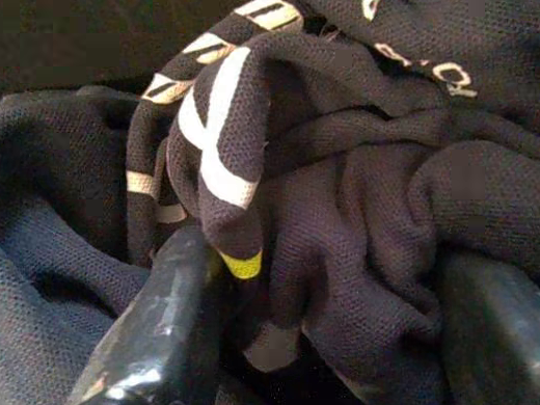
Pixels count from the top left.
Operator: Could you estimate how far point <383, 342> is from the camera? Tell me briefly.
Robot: The camera is separated from point <383, 342> by 8cm.
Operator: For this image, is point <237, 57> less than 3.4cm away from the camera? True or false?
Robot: False
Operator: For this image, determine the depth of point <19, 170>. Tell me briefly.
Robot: From the lens, point <19, 170> is about 9cm away.
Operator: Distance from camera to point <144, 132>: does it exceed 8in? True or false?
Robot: False
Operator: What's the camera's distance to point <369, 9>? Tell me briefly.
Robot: From where the picture was taken, point <369, 9> is about 8cm away.
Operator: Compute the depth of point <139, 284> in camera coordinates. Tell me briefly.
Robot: From where the picture was taken, point <139, 284> is about 9cm away.
